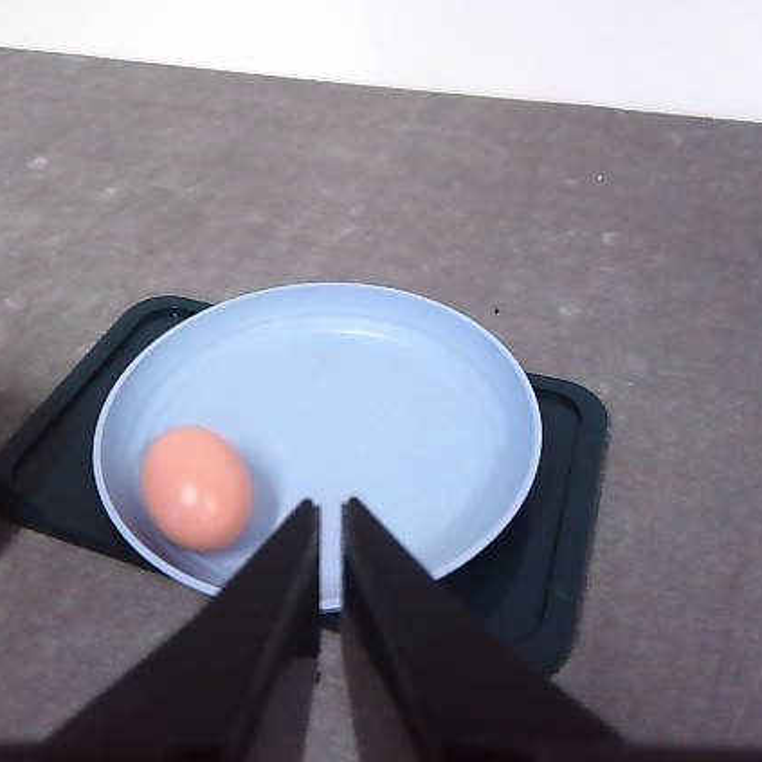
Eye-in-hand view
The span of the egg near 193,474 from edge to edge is 1.7 in.
